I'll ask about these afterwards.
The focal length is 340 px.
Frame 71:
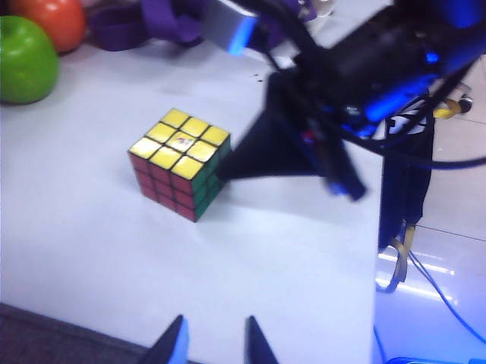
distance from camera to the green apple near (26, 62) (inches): 12.8
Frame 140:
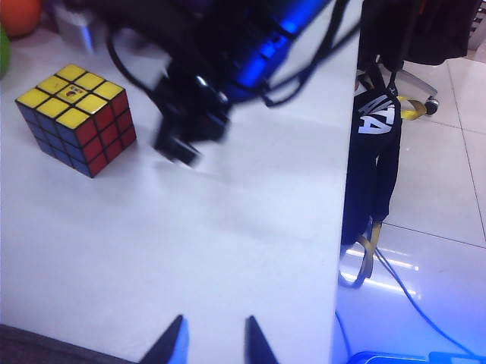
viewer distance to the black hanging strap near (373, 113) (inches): 35.6
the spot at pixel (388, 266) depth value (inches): 46.3
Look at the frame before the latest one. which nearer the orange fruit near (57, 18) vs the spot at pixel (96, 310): spot at pixel (96, 310)
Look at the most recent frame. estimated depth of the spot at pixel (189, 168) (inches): 12.2
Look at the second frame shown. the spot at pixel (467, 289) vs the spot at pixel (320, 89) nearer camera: spot at pixel (320, 89)
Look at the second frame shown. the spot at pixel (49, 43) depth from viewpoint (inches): 15.2
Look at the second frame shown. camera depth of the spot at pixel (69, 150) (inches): 10.7
